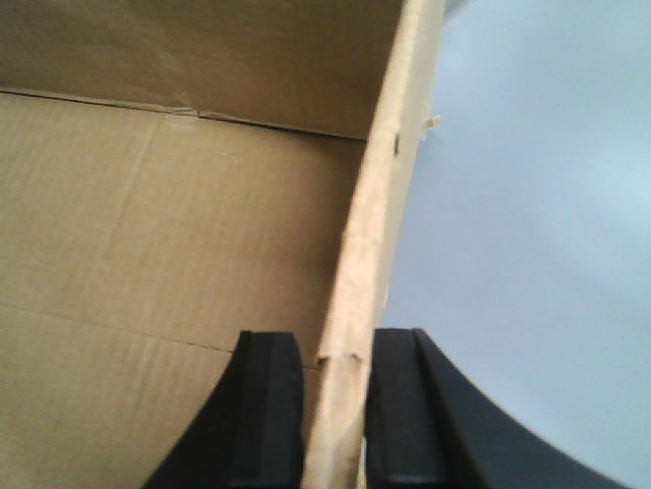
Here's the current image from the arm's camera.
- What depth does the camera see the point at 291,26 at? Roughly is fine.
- 24cm, roughly.
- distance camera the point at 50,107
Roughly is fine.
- Around 36cm.
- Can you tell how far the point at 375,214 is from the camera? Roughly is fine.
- Depth: 11cm.
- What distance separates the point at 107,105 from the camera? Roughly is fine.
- About 35cm.
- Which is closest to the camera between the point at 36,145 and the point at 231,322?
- The point at 231,322, I think.
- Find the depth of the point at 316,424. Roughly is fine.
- Somewhere near 9cm.
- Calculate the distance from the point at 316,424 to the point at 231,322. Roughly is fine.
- 21cm
